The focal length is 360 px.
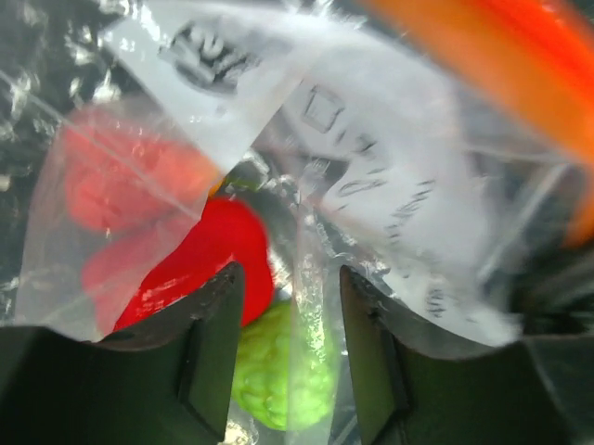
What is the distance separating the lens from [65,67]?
220 mm

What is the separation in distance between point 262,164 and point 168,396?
20.8cm

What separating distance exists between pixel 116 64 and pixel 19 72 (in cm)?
5.3

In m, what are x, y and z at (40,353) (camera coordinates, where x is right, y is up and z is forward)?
(-0.025, -0.012, 0.034)

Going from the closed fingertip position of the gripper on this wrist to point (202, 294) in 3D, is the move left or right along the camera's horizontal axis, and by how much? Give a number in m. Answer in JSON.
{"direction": "left", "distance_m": 0.026}

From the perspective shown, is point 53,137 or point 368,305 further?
point 53,137

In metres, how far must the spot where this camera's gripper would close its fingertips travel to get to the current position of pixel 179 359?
0.09

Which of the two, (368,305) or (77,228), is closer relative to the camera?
(368,305)

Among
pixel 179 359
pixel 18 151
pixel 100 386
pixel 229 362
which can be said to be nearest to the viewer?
pixel 100 386

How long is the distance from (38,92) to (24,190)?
0.06 metres

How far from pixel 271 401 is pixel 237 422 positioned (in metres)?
0.05

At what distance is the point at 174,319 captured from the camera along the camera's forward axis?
0.283 ft

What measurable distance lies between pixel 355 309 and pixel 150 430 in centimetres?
7.1

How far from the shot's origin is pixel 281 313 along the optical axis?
250mm

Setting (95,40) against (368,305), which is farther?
(95,40)

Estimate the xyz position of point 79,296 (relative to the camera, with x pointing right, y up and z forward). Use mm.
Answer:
(-136, -44, 222)

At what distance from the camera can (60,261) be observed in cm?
21.9

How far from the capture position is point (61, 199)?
0.22 m

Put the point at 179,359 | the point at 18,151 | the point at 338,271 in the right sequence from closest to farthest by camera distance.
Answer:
the point at 179,359
the point at 18,151
the point at 338,271

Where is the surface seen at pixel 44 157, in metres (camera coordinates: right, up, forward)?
(-0.154, 0.042, 0.217)

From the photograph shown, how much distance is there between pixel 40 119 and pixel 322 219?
7.53 inches

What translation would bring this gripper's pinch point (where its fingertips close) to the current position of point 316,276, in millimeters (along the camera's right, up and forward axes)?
(16, -18, 119)

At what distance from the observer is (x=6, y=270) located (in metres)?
0.21

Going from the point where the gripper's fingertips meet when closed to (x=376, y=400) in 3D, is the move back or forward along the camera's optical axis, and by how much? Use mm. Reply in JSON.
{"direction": "back", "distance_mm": 62}

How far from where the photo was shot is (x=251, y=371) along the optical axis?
0.732ft

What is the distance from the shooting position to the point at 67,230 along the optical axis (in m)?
0.22

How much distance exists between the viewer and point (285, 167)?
0.26 m
